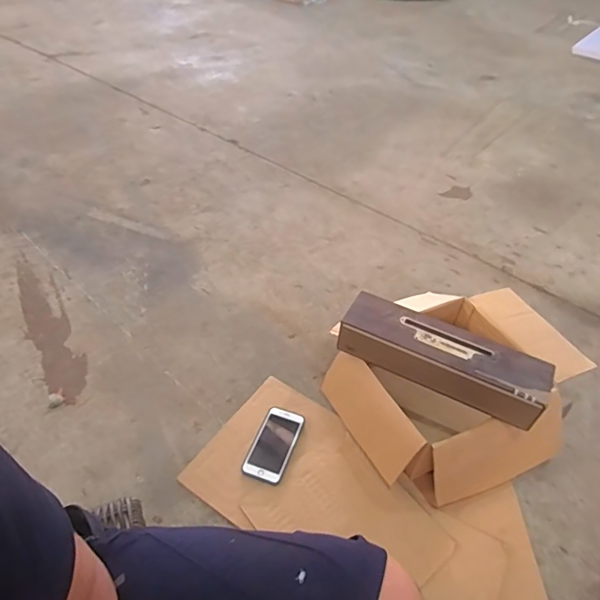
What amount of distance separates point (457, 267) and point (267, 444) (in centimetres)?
79.5

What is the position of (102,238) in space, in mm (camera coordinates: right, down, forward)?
(-593, -182, 1369)

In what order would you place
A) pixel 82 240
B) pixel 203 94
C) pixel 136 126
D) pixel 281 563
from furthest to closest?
pixel 203 94
pixel 136 126
pixel 82 240
pixel 281 563

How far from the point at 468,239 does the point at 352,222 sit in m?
0.374

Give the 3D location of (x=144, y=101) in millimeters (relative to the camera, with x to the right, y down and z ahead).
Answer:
(-706, -900, 2108)

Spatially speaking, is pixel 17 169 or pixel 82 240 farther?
pixel 17 169

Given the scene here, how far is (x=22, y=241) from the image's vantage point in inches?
53.13

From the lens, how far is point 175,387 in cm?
99.6

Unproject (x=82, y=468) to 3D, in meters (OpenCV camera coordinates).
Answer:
(-0.420, 0.325, 0.860)

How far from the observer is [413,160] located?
1.823 m

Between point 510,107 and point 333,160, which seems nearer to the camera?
point 333,160

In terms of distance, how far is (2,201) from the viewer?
1516mm

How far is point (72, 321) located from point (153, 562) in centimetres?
89.8

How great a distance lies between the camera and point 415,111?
216.3cm

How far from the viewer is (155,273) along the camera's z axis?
1.271 m

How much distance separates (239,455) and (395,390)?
37.5cm

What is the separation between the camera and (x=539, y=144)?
205.6cm

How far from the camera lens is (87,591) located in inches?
12.53

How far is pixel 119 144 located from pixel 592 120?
2.239 m

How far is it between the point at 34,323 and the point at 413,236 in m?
1.112

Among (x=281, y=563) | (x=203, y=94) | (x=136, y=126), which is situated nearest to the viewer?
(x=281, y=563)

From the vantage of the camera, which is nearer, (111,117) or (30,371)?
(30,371)

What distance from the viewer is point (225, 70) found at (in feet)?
7.834
